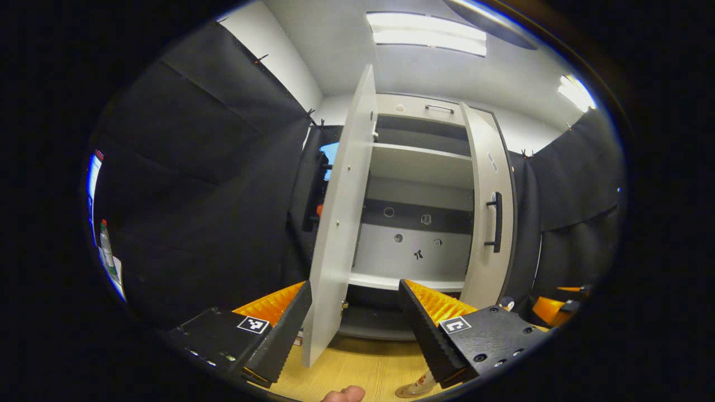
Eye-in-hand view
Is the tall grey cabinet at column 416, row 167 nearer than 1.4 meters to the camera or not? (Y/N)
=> Y.
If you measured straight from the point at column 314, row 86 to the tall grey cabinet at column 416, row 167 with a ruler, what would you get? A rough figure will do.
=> Approximately 1.62 meters.
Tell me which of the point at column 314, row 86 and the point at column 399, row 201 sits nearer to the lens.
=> The point at column 399, row 201.
